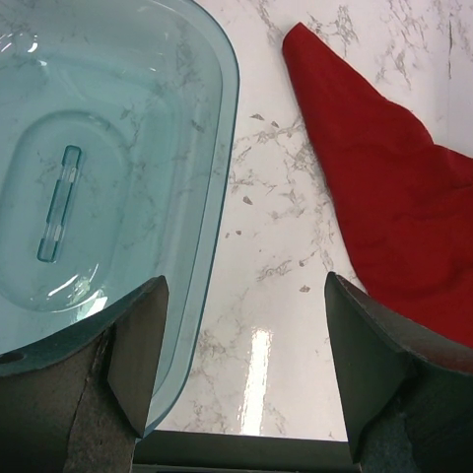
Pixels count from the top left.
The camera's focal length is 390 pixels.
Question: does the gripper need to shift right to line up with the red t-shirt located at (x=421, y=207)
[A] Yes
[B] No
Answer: [A] Yes

